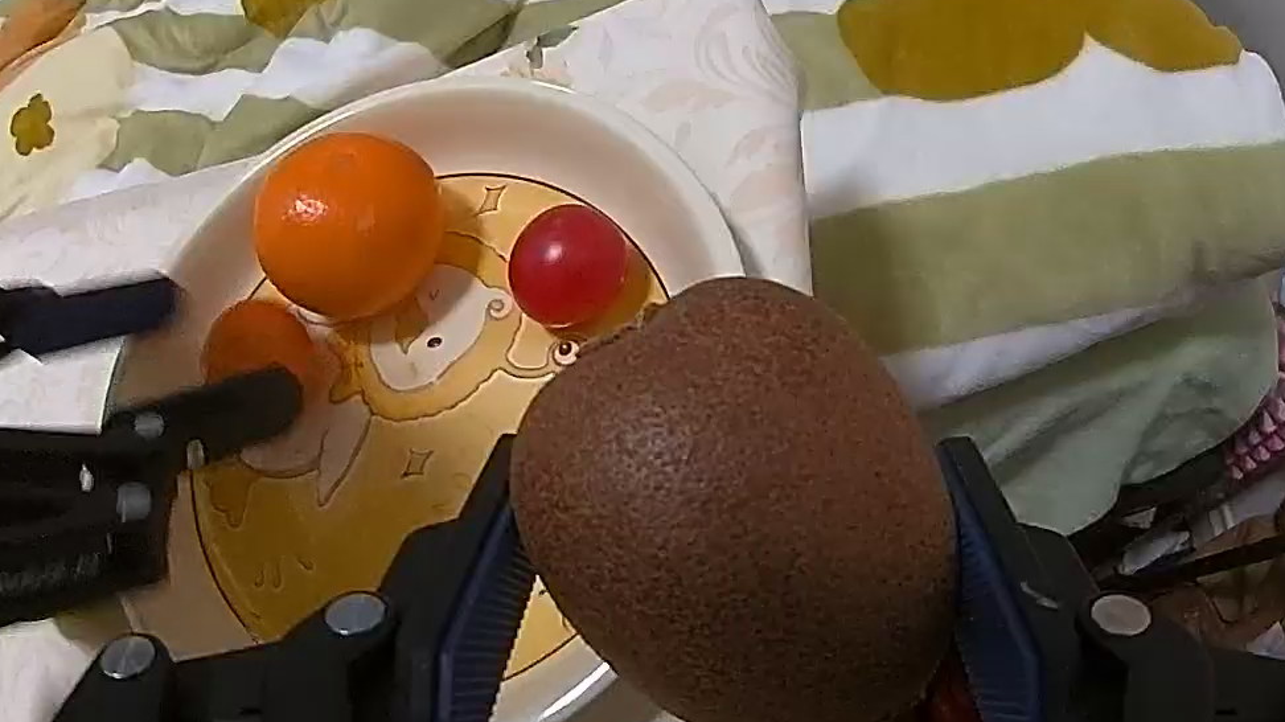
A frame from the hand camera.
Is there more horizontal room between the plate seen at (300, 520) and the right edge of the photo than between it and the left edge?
yes
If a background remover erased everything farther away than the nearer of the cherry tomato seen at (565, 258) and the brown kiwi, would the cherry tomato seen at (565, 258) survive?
no
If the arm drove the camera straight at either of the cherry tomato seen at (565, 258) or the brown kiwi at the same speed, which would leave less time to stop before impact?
the brown kiwi
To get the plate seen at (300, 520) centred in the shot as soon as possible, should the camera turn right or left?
left
